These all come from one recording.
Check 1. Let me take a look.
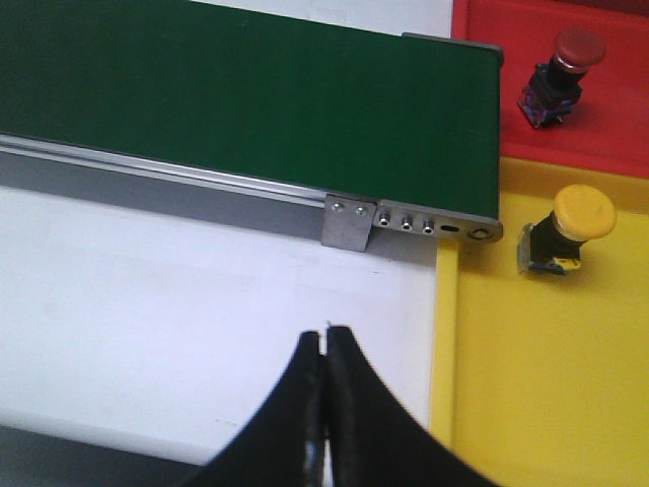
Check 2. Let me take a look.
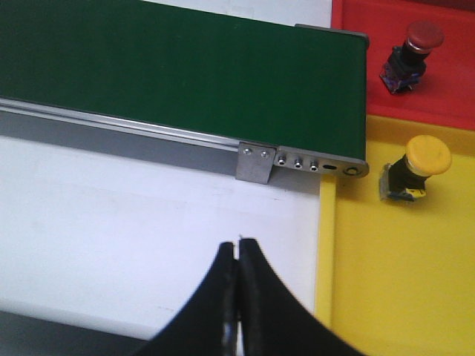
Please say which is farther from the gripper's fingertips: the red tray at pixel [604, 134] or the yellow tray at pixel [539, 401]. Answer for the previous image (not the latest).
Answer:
The red tray.
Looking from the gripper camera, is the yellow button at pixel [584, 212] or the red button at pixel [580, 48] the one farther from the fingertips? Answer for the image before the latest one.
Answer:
The red button.
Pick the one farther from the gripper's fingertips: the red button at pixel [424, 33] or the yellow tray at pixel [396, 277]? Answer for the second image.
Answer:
The red button.
